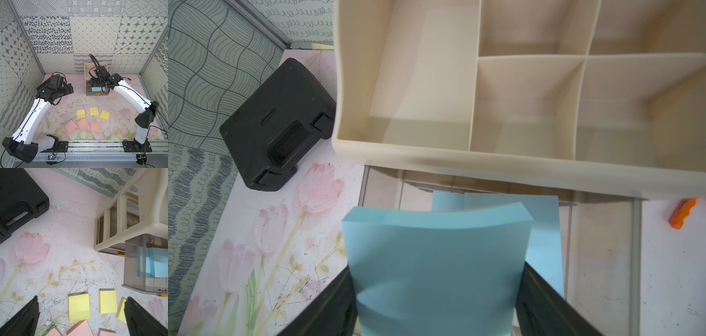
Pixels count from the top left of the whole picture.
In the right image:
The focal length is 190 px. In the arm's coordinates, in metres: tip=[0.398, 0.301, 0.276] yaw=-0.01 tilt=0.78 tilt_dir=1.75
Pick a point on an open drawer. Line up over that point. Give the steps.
Open drawer: at (599, 247)
Going straight down, the gripper lands at: (435, 272)
Offset right in the image ≈ 0.211 m
Offset up in the image ≈ -0.006 m (measured in the arm's xy plane; from this camera angle, the point appears above the landing spot)
Image right, in the arm's axes = (cos(yaw), sin(yaw)) = (cos(-0.01), sin(-0.01)) = (1.000, -0.010)
Image up, in the arm's axes = (-sin(yaw), cos(yaw)) = (0.010, 1.000)
Move = offset right × image right + offset up × image up = 0.211 × (1.000, -0.010) + (-0.006) × (0.010, 1.000) = (0.211, -0.008) m
Target = tip + move = (0.398, 0.301) + (0.211, -0.008) = (0.609, 0.293) m
Length of the move = √(0.211² + (-0.008)²) = 0.211 m
Lined up to begin with (within 0.02 m)? 0.211 ≥ 0.02, so no
